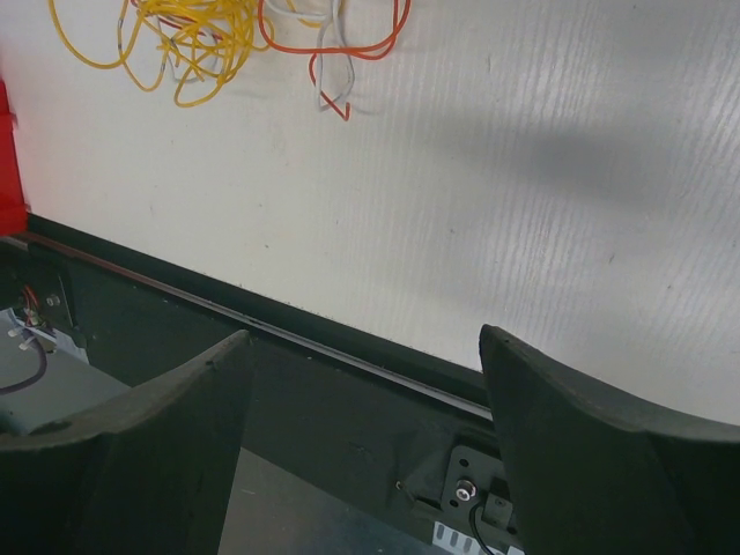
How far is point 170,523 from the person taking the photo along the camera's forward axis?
0.09 metres

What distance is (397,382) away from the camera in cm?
31.0

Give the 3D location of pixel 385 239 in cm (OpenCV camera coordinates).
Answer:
(0.9, -2.6, 26.8)

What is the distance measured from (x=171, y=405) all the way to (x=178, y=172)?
11.08 inches

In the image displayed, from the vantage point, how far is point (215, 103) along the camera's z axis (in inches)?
11.37

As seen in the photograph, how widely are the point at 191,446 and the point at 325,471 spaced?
299mm

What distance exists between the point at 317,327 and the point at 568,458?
25.0 centimetres

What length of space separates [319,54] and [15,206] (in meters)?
0.38

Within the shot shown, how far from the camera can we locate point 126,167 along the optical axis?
0.35m

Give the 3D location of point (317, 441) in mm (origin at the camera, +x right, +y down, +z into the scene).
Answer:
(-43, 126, 360)

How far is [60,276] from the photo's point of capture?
0.45 m

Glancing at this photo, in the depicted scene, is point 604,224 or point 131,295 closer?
point 604,224

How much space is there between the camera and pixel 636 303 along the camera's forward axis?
0.710ft

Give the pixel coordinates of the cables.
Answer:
(214,35)

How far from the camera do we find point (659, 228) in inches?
7.88

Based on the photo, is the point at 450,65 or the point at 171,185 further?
the point at 171,185

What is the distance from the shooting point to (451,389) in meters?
0.29

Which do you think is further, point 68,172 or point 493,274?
point 68,172
